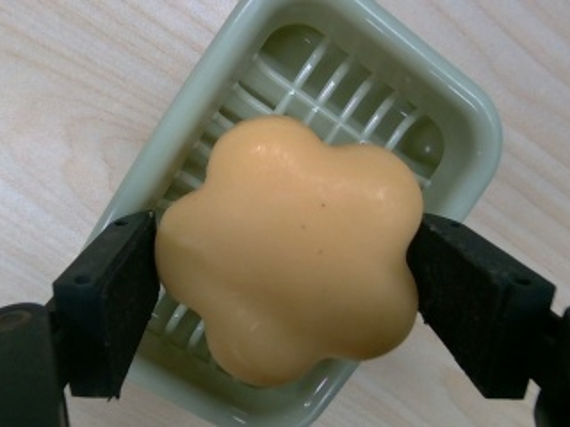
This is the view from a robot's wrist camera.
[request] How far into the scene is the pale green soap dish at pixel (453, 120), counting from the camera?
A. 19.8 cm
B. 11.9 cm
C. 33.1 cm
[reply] B.
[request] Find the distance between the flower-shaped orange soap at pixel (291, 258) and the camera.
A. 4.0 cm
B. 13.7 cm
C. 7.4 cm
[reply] C.
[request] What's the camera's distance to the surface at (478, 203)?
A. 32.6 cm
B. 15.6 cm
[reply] B.
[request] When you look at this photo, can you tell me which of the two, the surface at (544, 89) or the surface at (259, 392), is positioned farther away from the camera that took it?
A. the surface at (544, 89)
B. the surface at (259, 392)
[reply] A.
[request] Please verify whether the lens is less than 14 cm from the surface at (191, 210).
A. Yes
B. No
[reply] A.
